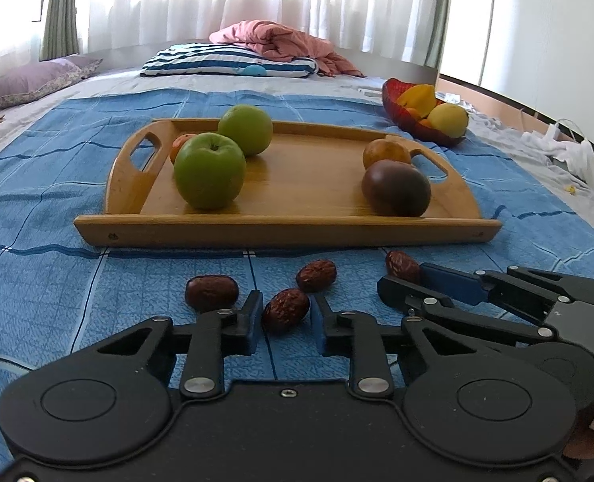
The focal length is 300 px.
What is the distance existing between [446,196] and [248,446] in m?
0.312

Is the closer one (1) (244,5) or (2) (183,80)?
(2) (183,80)

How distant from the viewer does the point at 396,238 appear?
22.5 cm

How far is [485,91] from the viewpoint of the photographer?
1127mm

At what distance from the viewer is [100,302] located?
0.474 ft

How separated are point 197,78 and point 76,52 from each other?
962 mm

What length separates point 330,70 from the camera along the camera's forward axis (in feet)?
4.277

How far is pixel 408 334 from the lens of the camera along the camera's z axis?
0.283ft

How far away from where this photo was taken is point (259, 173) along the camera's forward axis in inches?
11.34

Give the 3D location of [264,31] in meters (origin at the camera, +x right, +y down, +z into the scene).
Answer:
(-0.115, -0.772, 0.897)

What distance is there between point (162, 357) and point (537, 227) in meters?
0.434

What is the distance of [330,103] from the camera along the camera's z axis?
60.1 centimetres

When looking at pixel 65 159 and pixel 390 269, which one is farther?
pixel 65 159

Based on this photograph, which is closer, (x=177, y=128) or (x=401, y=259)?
(x=401, y=259)

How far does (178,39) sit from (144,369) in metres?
1.692

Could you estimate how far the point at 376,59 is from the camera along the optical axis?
4.941 feet

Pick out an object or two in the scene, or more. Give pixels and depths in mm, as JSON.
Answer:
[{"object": "red bowl", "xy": [397, 108], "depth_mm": 520}, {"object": "wooden tray", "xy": [290, 227], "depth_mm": 200}, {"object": "dark round fruit", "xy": [396, 188], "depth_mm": 228}]

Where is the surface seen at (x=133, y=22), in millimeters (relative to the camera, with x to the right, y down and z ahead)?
(-864, -1155, 1075)
